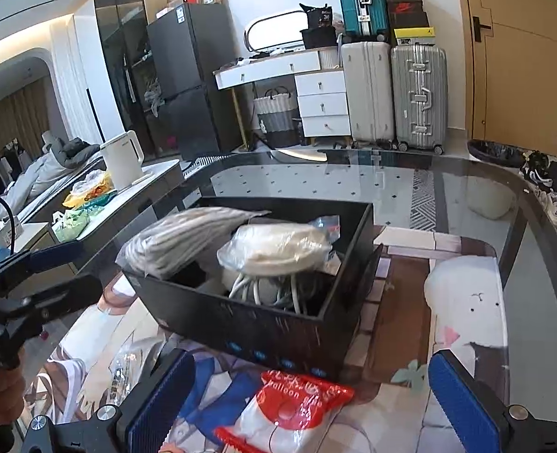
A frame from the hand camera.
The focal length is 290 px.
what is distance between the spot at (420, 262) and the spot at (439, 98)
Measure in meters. Estimated: 1.661 m.
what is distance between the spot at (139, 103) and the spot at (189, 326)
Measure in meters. Estimated: 3.028 m.
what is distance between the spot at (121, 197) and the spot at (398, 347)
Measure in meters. Estimated: 1.091 m.
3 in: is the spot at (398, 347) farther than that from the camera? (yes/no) yes
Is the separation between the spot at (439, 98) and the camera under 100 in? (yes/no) yes
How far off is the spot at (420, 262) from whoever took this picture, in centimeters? About 24.7 cm.
